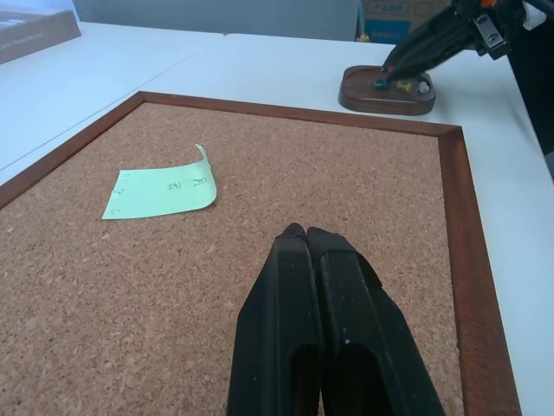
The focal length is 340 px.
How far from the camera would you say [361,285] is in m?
0.07

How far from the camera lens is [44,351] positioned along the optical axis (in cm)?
13.8

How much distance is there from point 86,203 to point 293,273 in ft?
0.61

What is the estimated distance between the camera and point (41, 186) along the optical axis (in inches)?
8.79

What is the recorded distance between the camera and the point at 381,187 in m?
0.21

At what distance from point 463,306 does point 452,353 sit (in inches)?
0.96

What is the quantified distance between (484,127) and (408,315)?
8.62 inches

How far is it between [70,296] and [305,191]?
0.14 meters

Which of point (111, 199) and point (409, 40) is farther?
point (409, 40)

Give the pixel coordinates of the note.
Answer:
[164,186]

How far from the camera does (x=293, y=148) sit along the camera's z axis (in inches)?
9.85

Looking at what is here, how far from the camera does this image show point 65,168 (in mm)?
239

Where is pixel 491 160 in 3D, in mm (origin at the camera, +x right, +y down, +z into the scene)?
(159, -38, 252)

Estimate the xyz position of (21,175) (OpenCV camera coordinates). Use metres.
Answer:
(-0.174, -0.025, 0.229)

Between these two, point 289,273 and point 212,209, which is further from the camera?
point 212,209

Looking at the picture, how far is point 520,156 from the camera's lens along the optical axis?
10.05 inches

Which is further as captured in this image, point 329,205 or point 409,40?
point 409,40

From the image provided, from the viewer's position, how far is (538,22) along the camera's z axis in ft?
0.85
